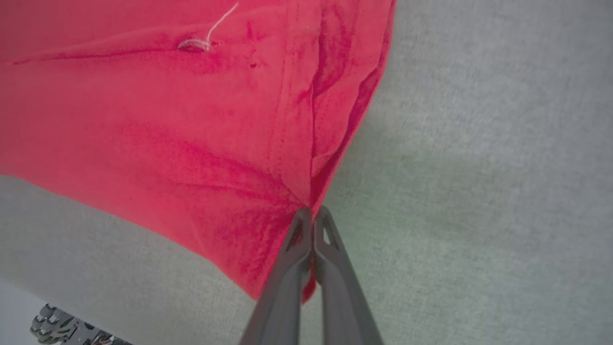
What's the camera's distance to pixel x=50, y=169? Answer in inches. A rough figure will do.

7 inches

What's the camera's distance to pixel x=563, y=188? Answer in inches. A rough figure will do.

5 inches

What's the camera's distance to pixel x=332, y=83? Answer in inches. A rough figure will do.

5 inches

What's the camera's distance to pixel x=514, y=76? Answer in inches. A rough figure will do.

5 inches

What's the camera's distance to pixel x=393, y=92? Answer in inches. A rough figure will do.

6 inches

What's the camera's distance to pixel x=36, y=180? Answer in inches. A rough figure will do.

7 inches

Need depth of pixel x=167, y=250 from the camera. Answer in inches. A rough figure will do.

7 inches

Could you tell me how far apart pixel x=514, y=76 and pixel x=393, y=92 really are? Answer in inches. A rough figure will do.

3 inches

